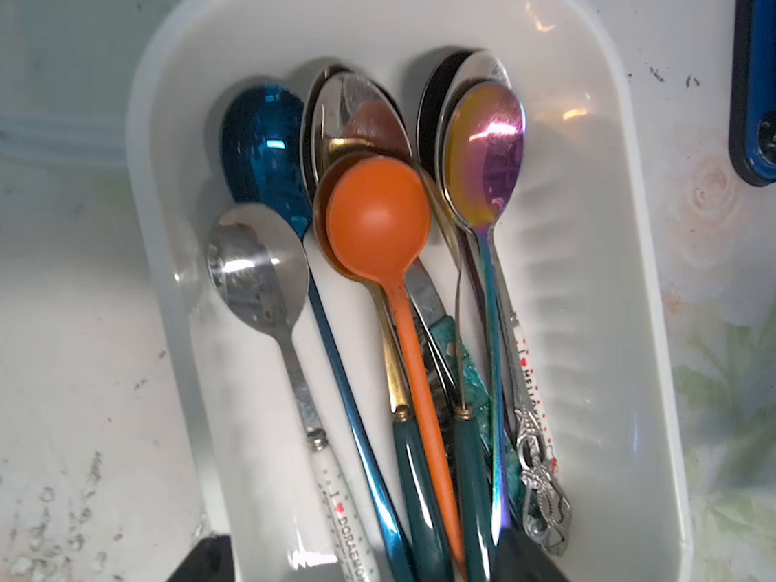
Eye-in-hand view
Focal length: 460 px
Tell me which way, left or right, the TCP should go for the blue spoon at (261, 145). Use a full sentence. To center on the blue spoon at (261, 145), the arm must translate left.
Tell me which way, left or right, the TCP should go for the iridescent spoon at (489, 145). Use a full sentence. To center on the iridescent spoon at (489, 145), the arm must translate right.
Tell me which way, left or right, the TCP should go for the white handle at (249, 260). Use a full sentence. To center on the white handle at (249, 260), the arm must translate left.
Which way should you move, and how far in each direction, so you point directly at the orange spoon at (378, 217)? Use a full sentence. To face the orange spoon at (378, 217) head-on, the hand should translate 0.5 centimetres to the right and 2.5 centimetres up.
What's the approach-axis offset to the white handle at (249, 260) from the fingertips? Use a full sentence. Ignoring sideways offset, the white handle at (249, 260) is ahead of the fingertips along the gripper's pointing direction by 8.8 centimetres.
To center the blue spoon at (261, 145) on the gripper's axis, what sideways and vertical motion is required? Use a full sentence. The gripper should go 3.8 centimetres to the left and 5.1 centimetres up.
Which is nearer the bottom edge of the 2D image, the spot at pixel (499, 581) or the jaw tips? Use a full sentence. The spot at pixel (499, 581) is nearer the bottom of the 2D image than the jaw tips.
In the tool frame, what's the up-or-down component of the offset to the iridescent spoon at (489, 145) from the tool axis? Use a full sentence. Relative to where the jaws point in the wrist view, the iridescent spoon at (489, 145) is 4.7 centimetres up.
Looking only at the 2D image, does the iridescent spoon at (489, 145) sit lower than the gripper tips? No.
